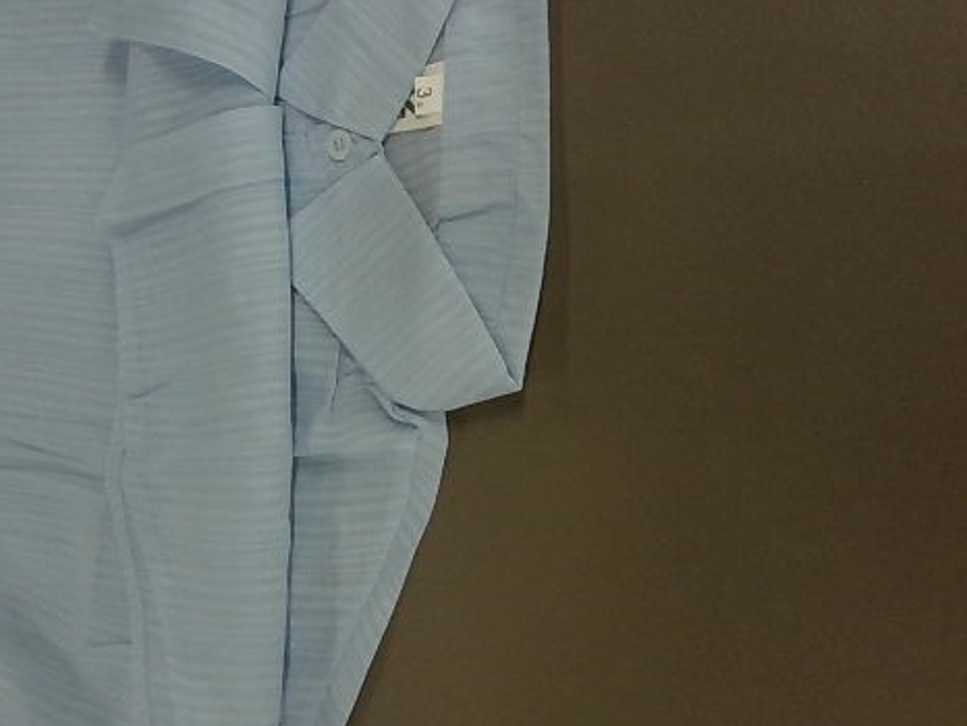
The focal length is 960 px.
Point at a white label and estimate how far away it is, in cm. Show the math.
Position in the image: (422, 113)
Opposite edges: (414, 129), (443, 69)
Span in pixels = √((443 - 414)² + (129 - 69)²) = 67 px
True span ≈ 2.5 cm
Depth = focal length × true span / span in pixels = 960 × 2.5 / 67 = 35.8 cm
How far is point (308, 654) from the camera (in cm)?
35.6
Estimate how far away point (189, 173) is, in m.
0.40
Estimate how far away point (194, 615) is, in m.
0.38
